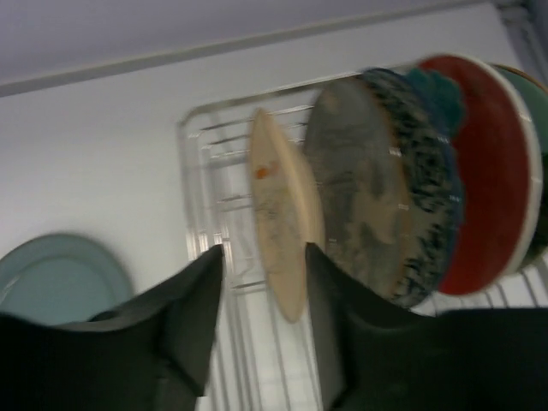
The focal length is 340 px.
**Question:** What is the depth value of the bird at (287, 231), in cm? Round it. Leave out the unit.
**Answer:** 33

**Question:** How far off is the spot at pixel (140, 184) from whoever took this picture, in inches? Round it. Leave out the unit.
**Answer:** 19

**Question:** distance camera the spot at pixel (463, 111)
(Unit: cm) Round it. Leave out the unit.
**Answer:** 28

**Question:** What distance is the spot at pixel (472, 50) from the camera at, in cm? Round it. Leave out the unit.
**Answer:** 49

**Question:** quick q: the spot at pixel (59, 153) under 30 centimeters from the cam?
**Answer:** No

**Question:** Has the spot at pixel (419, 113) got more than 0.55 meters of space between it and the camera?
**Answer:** No

